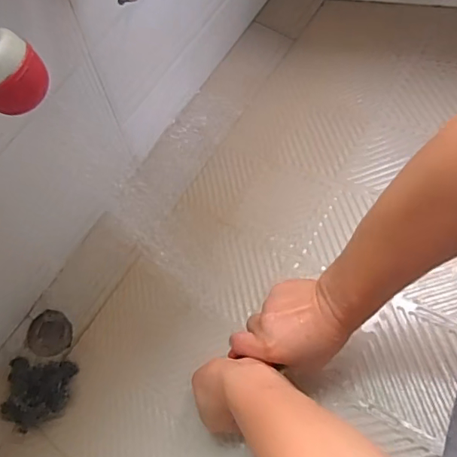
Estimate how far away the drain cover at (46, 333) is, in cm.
66.1
